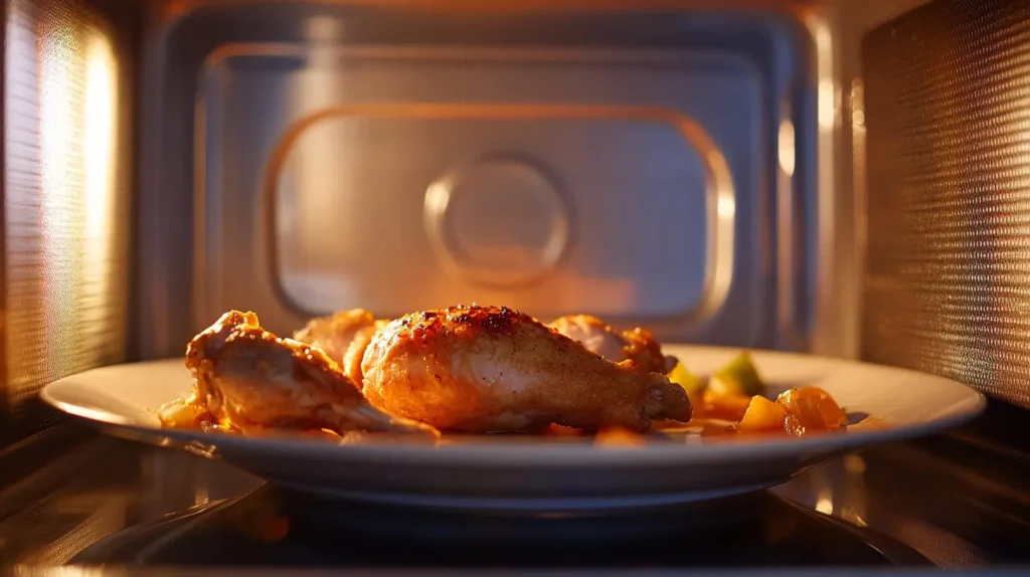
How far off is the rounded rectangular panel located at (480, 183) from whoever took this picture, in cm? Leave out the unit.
66.7
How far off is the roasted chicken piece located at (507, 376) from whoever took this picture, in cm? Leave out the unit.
47.9
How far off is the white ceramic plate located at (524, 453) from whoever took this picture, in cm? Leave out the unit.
39.1
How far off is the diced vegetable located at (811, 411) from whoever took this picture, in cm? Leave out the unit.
49.7
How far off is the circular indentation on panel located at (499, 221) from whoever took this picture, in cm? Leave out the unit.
66.8
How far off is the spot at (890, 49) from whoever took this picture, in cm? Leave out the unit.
60.3
